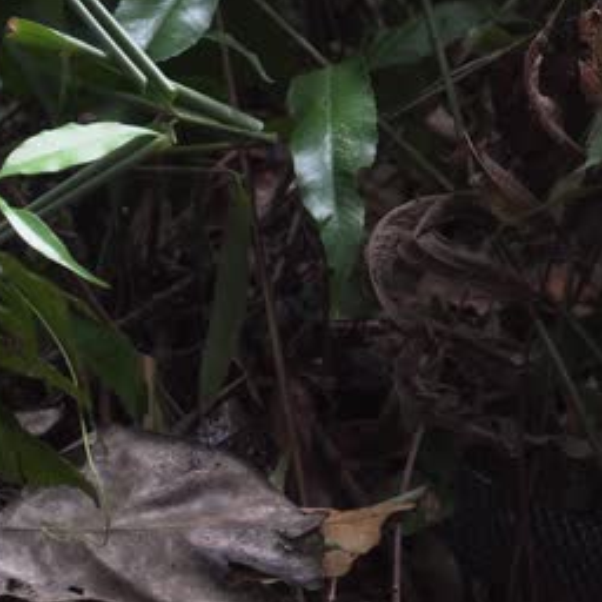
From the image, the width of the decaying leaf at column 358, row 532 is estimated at 20 millimetres.
